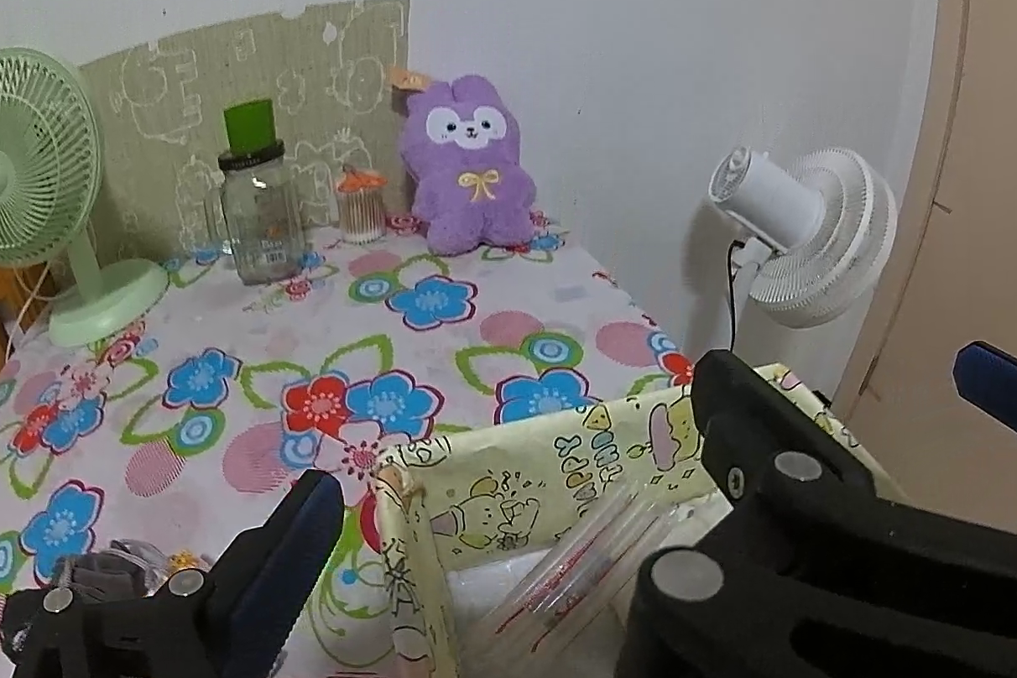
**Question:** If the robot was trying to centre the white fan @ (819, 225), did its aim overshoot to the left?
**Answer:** yes

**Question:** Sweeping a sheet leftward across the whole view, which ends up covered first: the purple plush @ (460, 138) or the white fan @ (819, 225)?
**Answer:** the white fan

